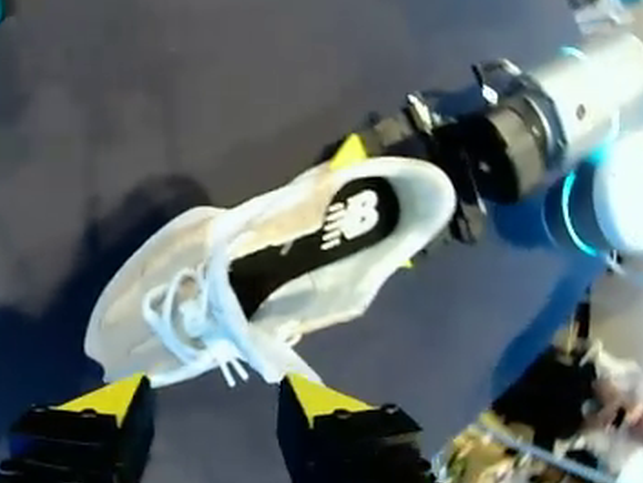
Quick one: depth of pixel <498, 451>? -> 158.3 centimeters
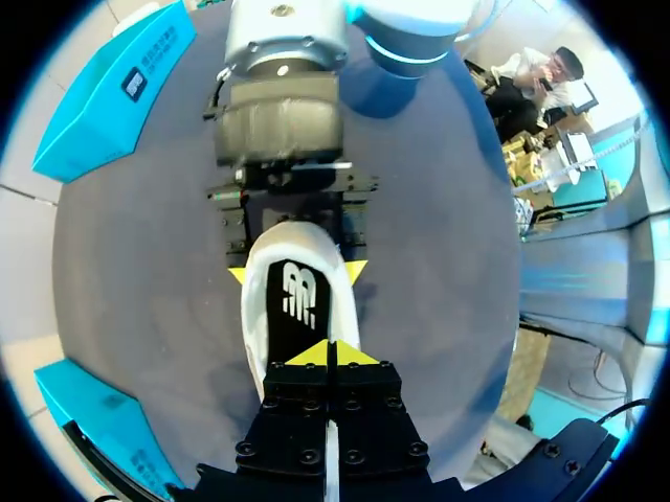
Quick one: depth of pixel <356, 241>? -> 17.6 centimeters
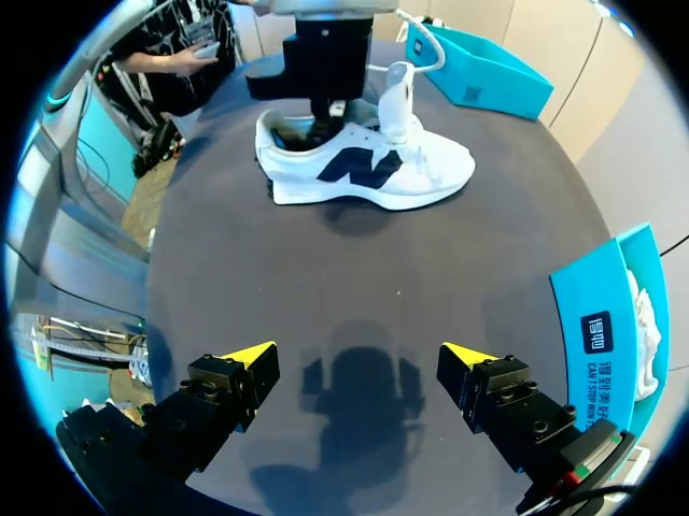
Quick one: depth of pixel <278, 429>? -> 20.1 centimeters
